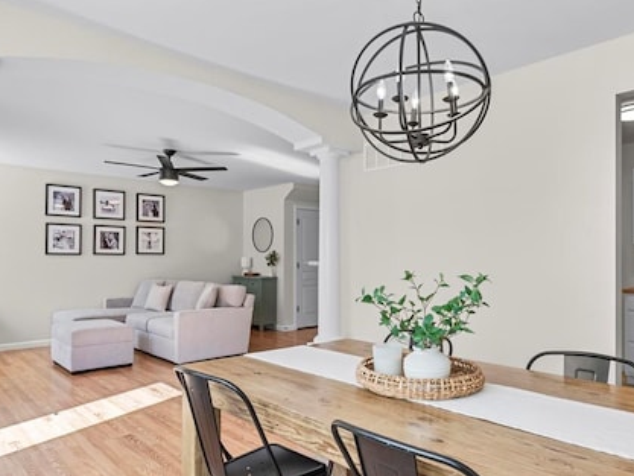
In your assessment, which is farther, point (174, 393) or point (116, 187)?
point (116, 187)

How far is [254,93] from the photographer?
3504mm

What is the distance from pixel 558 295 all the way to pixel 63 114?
13.6ft

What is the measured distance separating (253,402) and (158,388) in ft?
10.4

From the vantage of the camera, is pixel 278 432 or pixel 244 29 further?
pixel 244 29

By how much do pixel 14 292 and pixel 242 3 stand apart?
221 inches

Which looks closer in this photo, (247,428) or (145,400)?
(247,428)

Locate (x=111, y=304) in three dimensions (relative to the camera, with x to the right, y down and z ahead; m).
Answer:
(-2.82, 0.94, 7.05)

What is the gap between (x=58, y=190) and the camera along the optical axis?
6917 millimetres

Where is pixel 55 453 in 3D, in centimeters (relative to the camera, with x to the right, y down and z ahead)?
(-156, 130, 303)

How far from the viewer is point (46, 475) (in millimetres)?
2734

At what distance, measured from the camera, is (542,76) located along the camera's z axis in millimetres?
3060

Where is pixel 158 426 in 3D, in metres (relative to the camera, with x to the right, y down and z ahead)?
(-1.09, 1.32, 3.47)

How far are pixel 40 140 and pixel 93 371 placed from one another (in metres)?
2.40

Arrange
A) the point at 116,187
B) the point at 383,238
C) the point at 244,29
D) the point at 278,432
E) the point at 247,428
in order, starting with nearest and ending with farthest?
the point at 278,432, the point at 244,29, the point at 247,428, the point at 383,238, the point at 116,187

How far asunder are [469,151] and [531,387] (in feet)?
6.78

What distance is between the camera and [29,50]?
259 centimetres

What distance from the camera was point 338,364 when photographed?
6.92 feet

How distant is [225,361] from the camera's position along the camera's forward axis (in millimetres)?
2201

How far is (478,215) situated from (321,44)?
1497 millimetres

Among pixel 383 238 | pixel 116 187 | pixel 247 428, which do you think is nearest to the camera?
pixel 247 428

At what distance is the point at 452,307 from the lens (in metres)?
1.63

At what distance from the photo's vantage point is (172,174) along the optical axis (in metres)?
5.71
